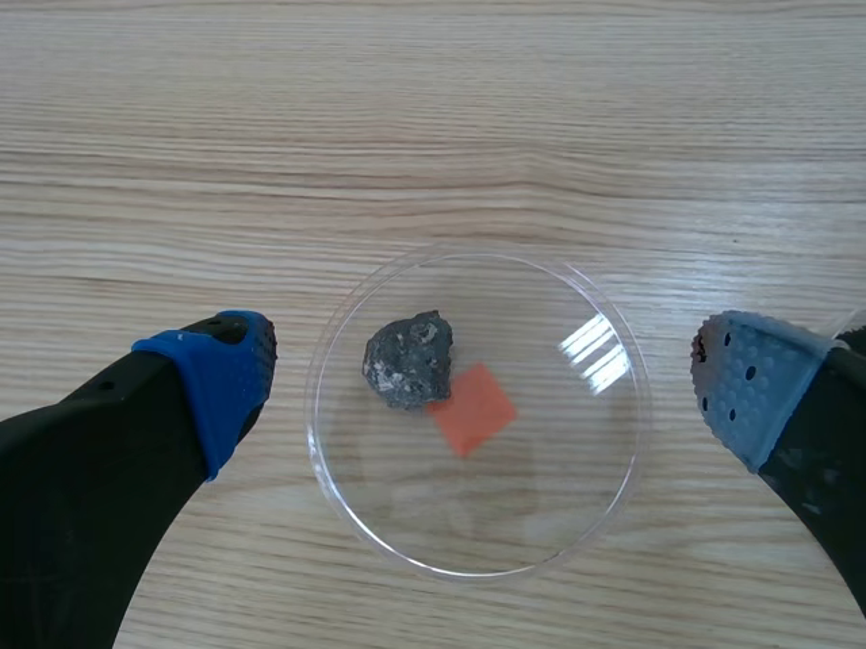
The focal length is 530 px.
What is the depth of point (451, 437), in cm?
15.5
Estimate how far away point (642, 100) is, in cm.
17.9
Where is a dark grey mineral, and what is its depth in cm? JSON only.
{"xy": [407, 361], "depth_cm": 15.5}
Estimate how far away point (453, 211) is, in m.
0.175
